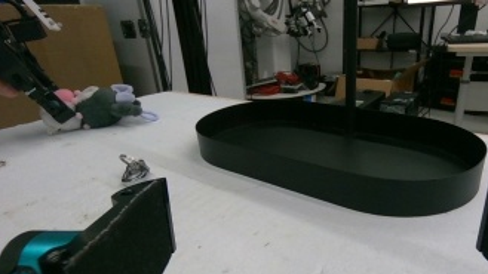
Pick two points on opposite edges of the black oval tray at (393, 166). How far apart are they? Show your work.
True size ≈ 24.8 cm
Opposite edges: (197, 137), (479, 177)
Size in pixels = √((479 - 197)² + (177 - 137)²) = 285 px
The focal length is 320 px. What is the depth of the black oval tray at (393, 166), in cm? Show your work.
Depth = focal length × true size / size in pixels = 320 × 24.8 / 285 = 27.8 cm
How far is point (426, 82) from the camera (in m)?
2.564
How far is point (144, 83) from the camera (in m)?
2.192
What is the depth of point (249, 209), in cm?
24.7
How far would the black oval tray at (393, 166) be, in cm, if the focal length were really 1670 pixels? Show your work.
Depth = focal length × true size / size in pixels = 1670 × 24.8 / 285 = 145.3 cm
